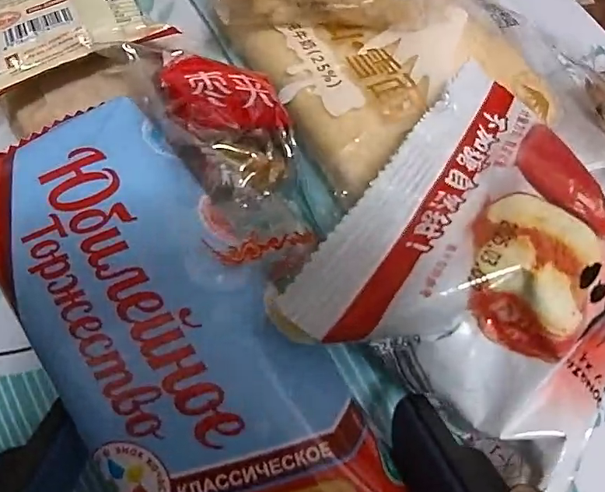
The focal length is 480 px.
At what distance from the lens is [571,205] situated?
10.3cm

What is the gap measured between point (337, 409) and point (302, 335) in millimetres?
17

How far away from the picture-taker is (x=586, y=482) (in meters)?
0.133

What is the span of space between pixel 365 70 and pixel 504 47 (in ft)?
0.185

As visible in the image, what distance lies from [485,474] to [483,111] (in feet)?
0.299

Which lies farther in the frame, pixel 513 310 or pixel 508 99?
pixel 508 99

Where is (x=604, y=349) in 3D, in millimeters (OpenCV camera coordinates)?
(85, 27, 111)

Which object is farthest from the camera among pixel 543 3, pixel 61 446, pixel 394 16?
pixel 543 3

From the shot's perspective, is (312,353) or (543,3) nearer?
(312,353)

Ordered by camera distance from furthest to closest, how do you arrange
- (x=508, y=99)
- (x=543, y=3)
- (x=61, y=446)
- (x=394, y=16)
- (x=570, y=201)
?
(x=543, y=3)
(x=394, y=16)
(x=508, y=99)
(x=570, y=201)
(x=61, y=446)

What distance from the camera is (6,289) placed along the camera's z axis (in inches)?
3.76

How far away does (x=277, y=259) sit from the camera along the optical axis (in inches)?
4.41

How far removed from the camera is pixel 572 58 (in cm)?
21.3

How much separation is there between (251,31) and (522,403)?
0.141 m

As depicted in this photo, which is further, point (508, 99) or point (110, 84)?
point (110, 84)

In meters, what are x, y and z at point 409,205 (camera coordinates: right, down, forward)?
(0.024, -0.009, 0.105)

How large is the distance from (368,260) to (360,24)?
95 millimetres

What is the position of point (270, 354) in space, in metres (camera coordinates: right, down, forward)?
(-0.006, 0.022, 0.097)

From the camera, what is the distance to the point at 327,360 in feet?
0.322

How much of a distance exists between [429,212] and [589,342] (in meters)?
0.054

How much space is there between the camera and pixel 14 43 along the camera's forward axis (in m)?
0.135

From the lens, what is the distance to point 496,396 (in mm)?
98

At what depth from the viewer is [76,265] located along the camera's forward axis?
0.323 ft
